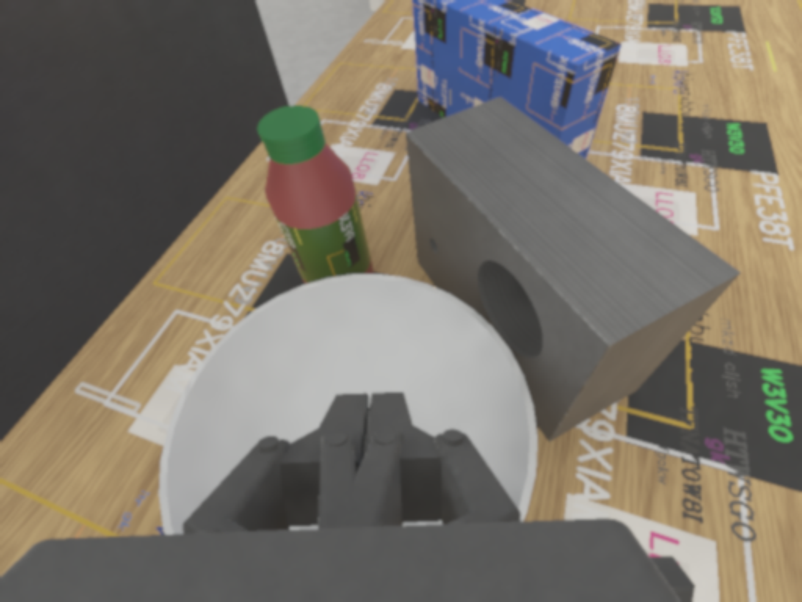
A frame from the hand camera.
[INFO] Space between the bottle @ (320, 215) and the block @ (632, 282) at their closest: 3.1 cm
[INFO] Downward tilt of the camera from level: 54 degrees
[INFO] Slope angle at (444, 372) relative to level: 42 degrees
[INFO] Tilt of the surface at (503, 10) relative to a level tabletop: 0 degrees
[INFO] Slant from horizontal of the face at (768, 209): 0 degrees
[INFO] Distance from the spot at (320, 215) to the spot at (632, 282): 14.8 cm
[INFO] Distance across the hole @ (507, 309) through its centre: 5.0 cm
